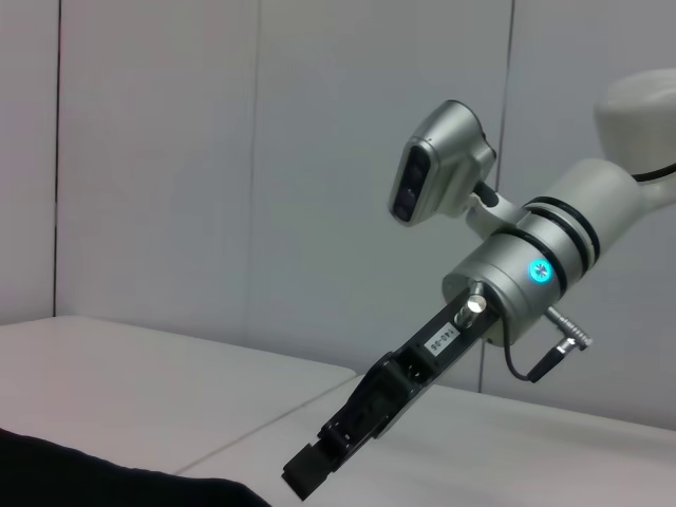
[request] i need the depth for the spot at pixel (x=428, y=89)
Give it in cm. Reply in plain English.
[reply] The distance between the lens and the spot at pixel (x=428, y=89) is 89.9cm.
[request] Work out how far the spot at pixel (x=369, y=154) is from the table located at (x=160, y=381). Give it in cm. Reply in plain English.
[reply] The segment joining the spot at pixel (x=369, y=154) and the table located at (x=160, y=381) has a length of 42.9cm.
[request] In terms of distance to the camera, which is greater: the spot at pixel (x=301, y=173) or the table located at (x=160, y=381)? Reply in plain English.
[reply] Comparing the spot at pixel (x=301, y=173) with the table located at (x=160, y=381), the object at greater depth is the spot at pixel (x=301, y=173).
[request] What distance separates the spot at pixel (x=484, y=128) from the camera (cm)? Reply in plain English.
[reply] Looking through the camera, the spot at pixel (x=484, y=128) is about 87.2cm away.
[request] What distance is there between the spot at pixel (x=54, y=141) and the spot at pixel (x=287, y=362) (cm)? Reply in plain English.
[reply] The distance of the spot at pixel (x=54, y=141) from the spot at pixel (x=287, y=362) is about 58.5cm.
